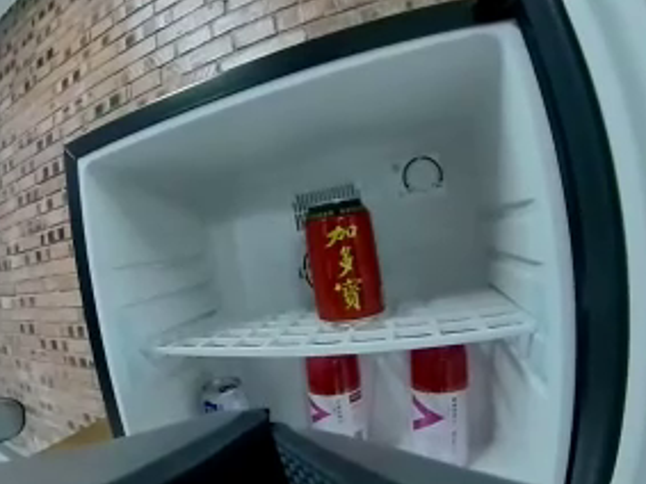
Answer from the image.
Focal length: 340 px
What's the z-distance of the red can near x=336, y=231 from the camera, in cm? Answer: About 29.8 cm
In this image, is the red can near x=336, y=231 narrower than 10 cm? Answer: Yep
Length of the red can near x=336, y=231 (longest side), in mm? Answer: About 101 mm
